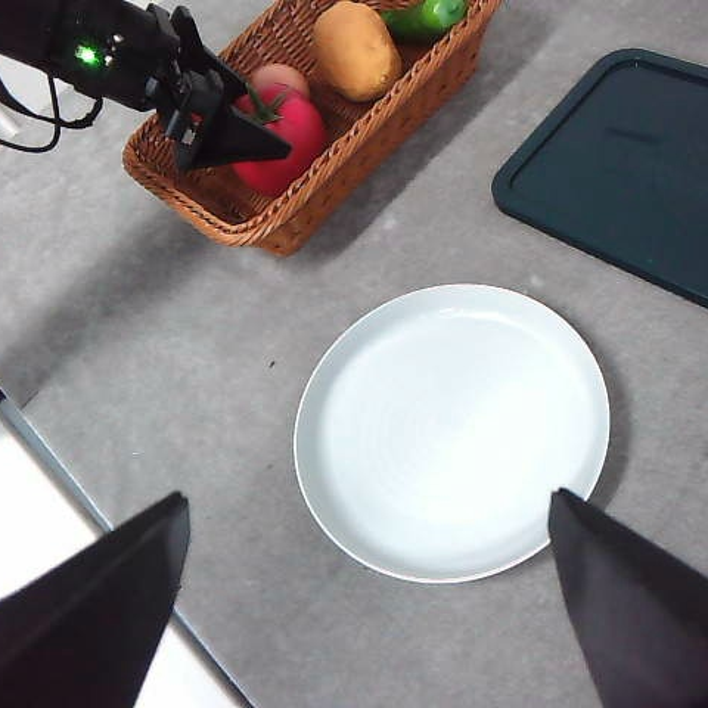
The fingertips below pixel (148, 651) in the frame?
No.
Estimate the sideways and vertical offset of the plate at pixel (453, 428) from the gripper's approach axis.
Go 5.0 cm to the right and 11.3 cm down.
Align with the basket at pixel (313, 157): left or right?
It's left for the basket at pixel (313, 157).
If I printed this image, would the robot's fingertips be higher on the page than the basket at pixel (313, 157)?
No.
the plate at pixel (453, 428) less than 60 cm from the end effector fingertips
Yes.
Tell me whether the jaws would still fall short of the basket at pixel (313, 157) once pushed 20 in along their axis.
No.
